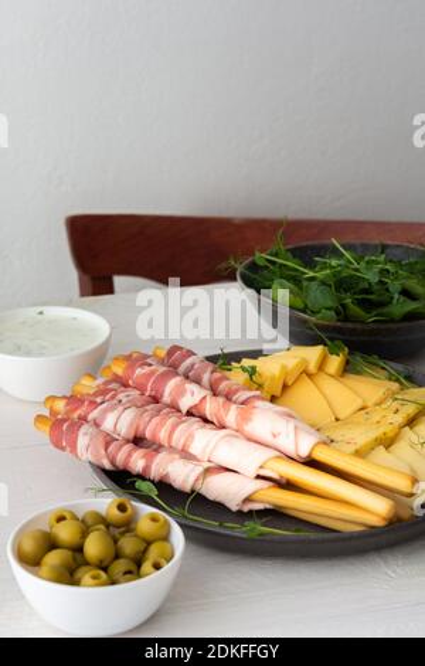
What's the length of the vector from the grissini breadstick at (190, 469) to the bowl of green olives at (97, 564)?
Answer: 10.4 cm
Wider than 20 cm? I mean the white ceramic bowl at (94, 600). Yes or no?
Answer: No
4 cm of clearance, enough for the bowl of green olives at (97, 564)? Yes or no?
Answer: No
Estimate how far from the lens the white ceramic bowl at (94, 600) is.
Answer: 77.8 cm
